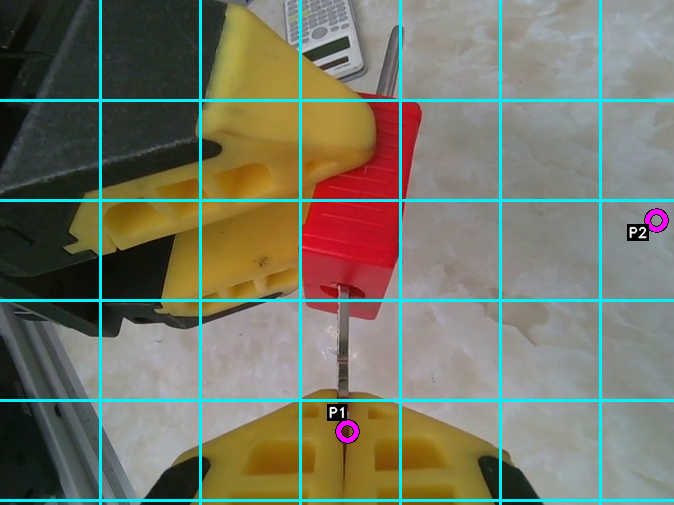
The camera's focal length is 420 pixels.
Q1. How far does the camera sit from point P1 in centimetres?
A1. 7.2 centimetres.

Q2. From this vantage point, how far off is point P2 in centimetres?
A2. 26.8 centimetres.

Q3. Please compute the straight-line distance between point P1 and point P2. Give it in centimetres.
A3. 29.1 centimetres.

